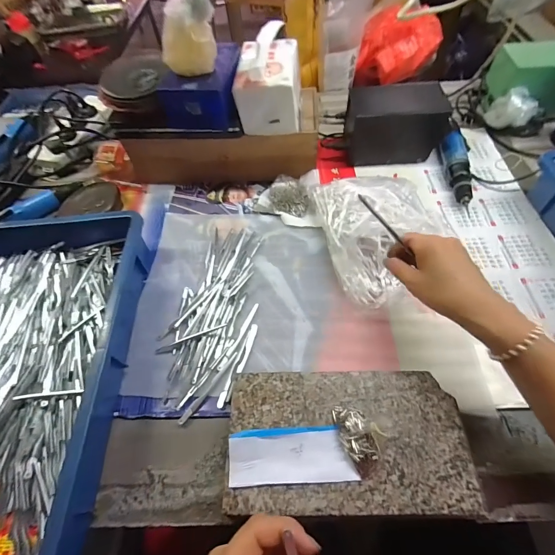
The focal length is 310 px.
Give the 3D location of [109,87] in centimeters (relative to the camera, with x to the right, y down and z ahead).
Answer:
(-26.1, -29.6, 47.8)

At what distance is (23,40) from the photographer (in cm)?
126.5

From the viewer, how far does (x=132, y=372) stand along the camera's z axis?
15.71 inches

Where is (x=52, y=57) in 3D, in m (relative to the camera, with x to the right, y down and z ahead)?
(-0.964, -0.943, 1.320)

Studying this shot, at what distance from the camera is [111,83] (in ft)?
1.576

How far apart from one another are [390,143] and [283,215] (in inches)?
9.99

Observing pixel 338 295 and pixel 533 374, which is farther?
pixel 338 295

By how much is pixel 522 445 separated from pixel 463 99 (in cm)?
67.1

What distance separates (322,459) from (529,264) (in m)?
0.414

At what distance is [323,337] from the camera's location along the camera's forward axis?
41.1 cm

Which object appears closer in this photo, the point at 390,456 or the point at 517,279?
the point at 390,456

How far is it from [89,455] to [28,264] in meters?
0.336

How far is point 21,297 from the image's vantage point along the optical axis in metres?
0.441

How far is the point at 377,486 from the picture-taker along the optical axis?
29.4 centimetres

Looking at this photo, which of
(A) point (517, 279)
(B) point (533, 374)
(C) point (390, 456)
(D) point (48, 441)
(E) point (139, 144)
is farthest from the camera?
(E) point (139, 144)

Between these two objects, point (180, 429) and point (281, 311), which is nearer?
point (180, 429)

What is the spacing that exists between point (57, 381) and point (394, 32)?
87.6cm

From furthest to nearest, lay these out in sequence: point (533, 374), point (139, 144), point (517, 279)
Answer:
point (139, 144), point (517, 279), point (533, 374)

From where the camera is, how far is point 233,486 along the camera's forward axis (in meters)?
0.300

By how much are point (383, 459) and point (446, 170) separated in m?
0.491

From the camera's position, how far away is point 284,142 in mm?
519

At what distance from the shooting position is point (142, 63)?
522 mm

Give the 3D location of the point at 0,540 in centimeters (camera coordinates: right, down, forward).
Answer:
(-28.1, 26.6, 31.2)
